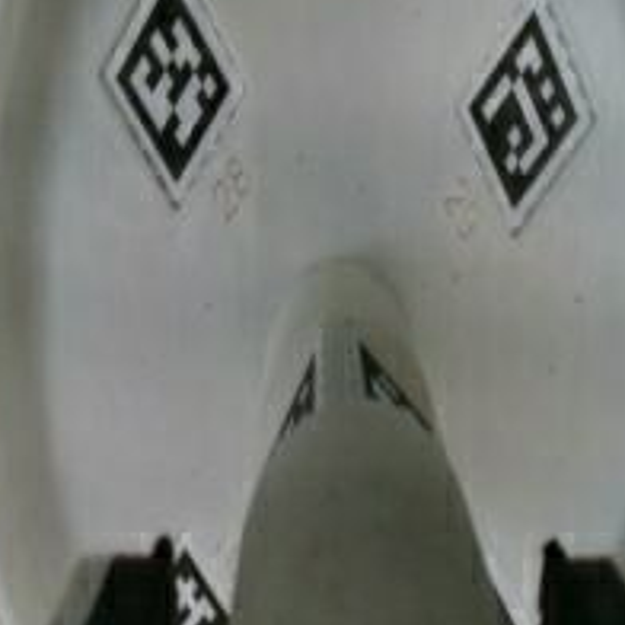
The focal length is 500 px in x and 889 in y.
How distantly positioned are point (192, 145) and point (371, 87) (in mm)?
46

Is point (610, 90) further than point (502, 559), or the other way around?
point (502, 559)

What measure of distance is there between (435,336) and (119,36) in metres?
0.09

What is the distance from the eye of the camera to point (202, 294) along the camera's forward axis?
0.14 metres

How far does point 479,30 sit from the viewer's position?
0.12 metres

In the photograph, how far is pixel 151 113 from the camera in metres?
0.13

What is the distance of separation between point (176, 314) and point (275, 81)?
4.4 centimetres

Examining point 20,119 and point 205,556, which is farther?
point 205,556

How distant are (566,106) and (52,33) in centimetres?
12.7

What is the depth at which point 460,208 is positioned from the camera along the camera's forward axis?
13.1 centimetres

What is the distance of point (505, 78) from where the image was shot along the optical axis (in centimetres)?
12.6

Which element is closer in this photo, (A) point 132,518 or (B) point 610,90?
(B) point 610,90

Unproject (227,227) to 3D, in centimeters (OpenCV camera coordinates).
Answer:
(-2.2, -1.2, 13.3)

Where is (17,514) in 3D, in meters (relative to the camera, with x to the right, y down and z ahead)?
(-0.082, 0.032, 0.142)

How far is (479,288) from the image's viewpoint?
0.442 feet

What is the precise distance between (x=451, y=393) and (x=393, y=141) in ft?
0.14

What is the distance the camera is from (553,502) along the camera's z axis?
0.475 ft

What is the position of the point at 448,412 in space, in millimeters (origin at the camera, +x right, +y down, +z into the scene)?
(38, 16, 141)

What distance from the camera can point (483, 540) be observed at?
14.7 centimetres

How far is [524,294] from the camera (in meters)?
0.14
